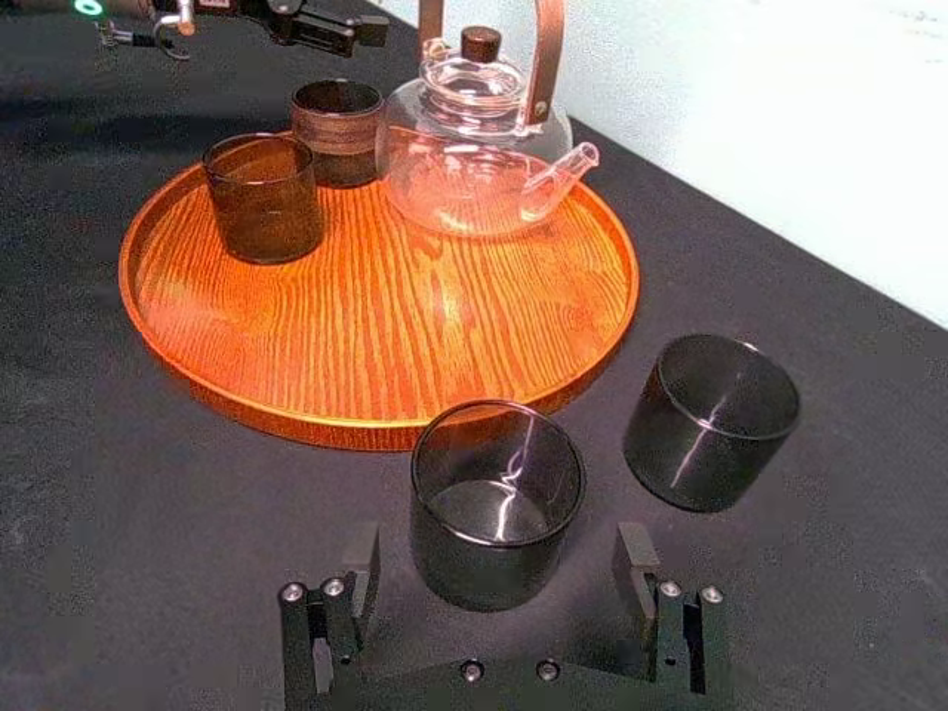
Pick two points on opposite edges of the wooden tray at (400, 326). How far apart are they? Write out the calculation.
Real span ≈ 28.9 cm
Edge pixels: (123, 298), (630, 323)
Span in pixels = √((630 - 123)² + (323 - 298)²) = 508 px
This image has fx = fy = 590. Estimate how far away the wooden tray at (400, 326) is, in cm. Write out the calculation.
Distance from the camera = focal length · real span / span in pixels = 590 · 28.9 / 508 = 33.6 cm
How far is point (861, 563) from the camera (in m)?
0.265
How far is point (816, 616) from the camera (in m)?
0.246
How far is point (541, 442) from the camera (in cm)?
24.8
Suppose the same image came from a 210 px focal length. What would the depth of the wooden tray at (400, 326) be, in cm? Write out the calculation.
Distance from the camera = focal length · real span / span in pixels = 210 · 28.9 / 508 = 11.9 cm
